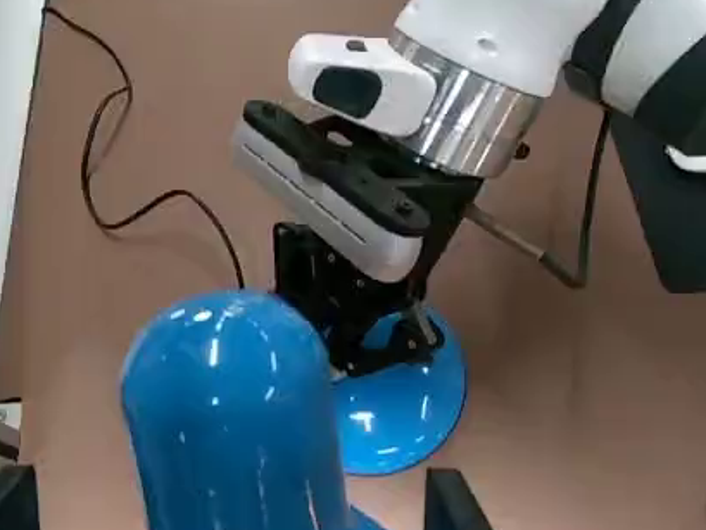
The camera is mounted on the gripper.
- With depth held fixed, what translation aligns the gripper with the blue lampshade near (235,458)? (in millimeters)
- right: 1 millimetre, then up: 8 millimetres
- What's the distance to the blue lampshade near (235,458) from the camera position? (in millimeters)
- around 147 millimetres
